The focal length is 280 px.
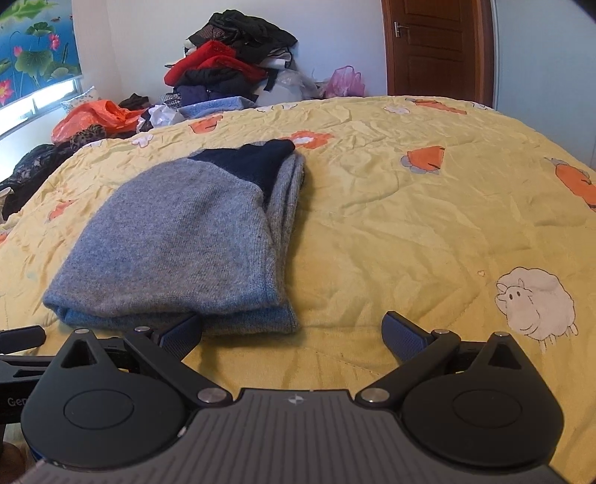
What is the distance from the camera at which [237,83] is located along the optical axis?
1500 millimetres

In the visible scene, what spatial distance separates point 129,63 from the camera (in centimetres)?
199.3

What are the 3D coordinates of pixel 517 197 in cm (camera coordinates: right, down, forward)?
(23.6, -5.5, 22.1)

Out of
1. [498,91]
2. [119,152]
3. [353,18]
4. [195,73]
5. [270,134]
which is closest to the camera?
[270,134]

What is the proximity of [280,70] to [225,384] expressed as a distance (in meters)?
2.08

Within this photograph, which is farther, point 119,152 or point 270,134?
point 119,152

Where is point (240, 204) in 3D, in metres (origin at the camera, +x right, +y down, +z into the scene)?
(-0.039, -0.032, 0.197)

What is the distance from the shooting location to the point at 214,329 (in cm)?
14.5

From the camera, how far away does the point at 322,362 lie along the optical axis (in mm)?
133

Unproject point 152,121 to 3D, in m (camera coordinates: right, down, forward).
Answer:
(-0.510, -0.456, 0.827)

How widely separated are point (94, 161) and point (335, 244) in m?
0.66

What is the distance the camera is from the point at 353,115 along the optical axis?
508 mm

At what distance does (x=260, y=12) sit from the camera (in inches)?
65.91

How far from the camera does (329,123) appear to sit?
48.3 cm

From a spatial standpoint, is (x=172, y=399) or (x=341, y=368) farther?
(x=341, y=368)

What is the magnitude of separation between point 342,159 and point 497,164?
21.6cm

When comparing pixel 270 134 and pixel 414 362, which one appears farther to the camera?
pixel 270 134

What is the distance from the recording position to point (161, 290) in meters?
0.15

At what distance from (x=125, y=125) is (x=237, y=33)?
3.929 ft

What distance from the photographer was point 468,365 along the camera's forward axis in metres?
0.07

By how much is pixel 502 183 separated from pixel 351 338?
0.861ft

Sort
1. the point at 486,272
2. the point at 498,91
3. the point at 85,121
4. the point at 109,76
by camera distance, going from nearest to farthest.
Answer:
the point at 486,272, the point at 85,121, the point at 498,91, the point at 109,76

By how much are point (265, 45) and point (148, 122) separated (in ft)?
4.32
